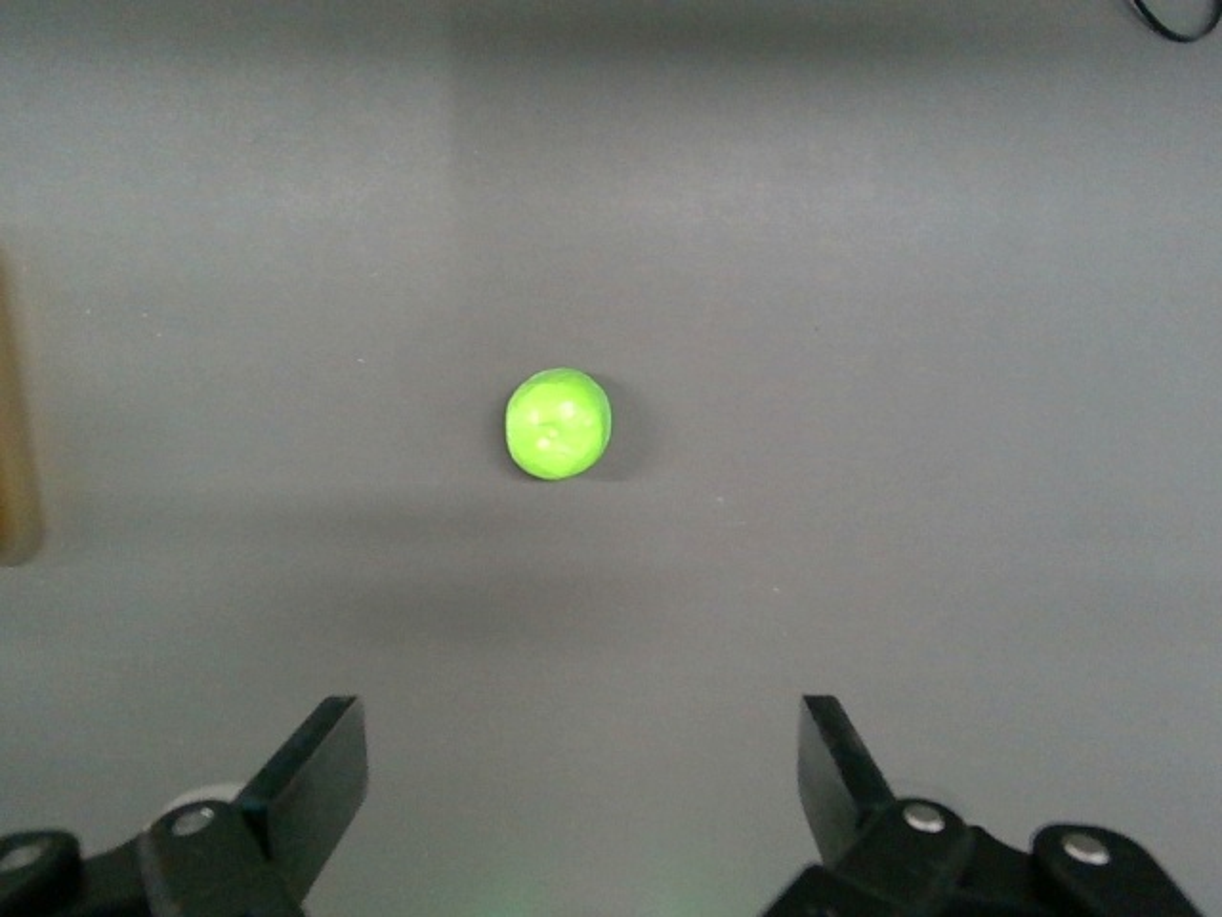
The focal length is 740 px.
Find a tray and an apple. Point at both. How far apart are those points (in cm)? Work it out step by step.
Tray: at (10, 449), depth ≈ 57.4 cm
Apple: at (558, 423), depth ≈ 49.1 cm
Difference in the image plane ≈ 43.7 cm
Depth difference = 57.4 − 49.1 = 8.3 cm
Total distance = √(difference in the image plane² + depth difference²) = √(43.7² + 8.3²) = 44.5 cm
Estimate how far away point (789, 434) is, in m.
0.560
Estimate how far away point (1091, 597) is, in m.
0.584
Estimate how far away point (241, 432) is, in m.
0.567
